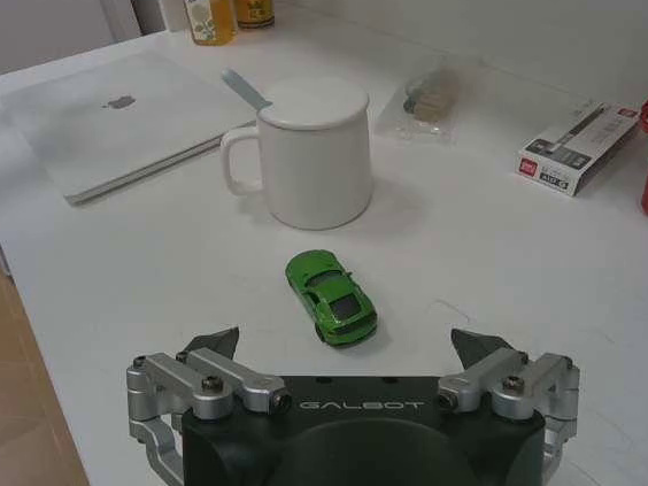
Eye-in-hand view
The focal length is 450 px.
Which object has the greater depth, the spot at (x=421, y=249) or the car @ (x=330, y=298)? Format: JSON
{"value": "spot at (x=421, y=249)"}
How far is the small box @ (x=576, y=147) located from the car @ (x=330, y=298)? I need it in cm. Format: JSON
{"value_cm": 27.6}
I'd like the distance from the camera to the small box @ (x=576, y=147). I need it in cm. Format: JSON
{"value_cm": 39.8}
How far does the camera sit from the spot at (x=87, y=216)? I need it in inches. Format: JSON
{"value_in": 15.8}
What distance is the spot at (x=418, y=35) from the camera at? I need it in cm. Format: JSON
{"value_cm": 65.5}
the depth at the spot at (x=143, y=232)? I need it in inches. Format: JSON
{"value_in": 15.0}
